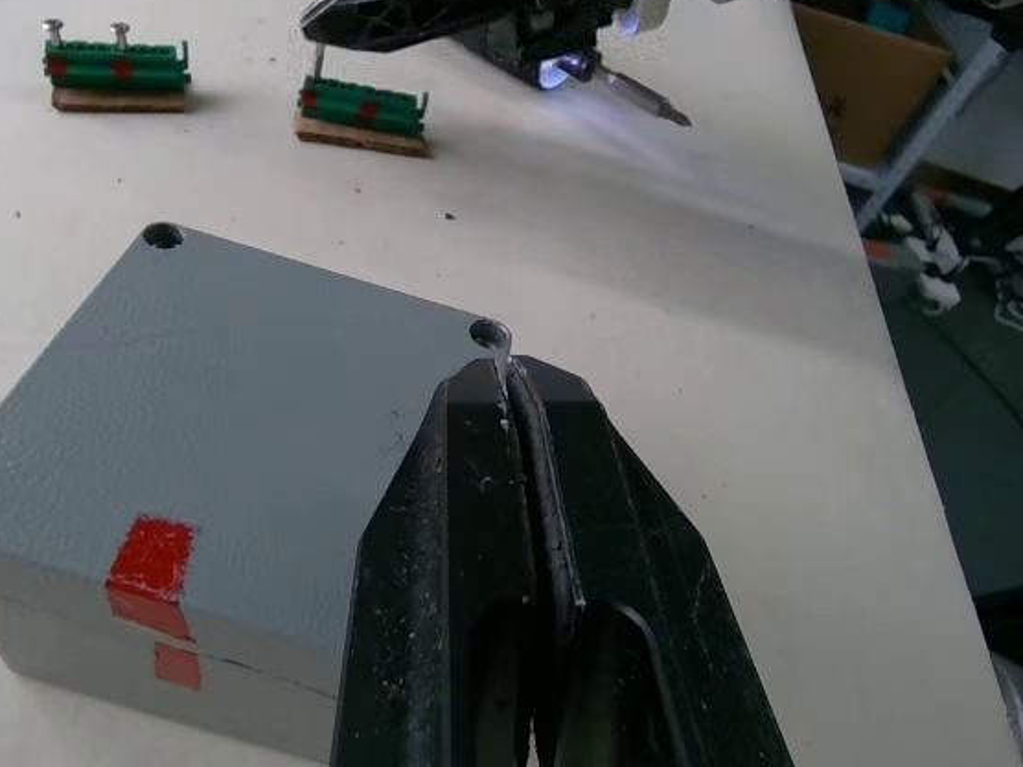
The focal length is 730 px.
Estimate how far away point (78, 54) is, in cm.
24.9
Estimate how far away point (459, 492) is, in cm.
6.6
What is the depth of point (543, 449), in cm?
7.2
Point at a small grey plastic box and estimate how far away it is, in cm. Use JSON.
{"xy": [195, 453], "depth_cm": 11.3}
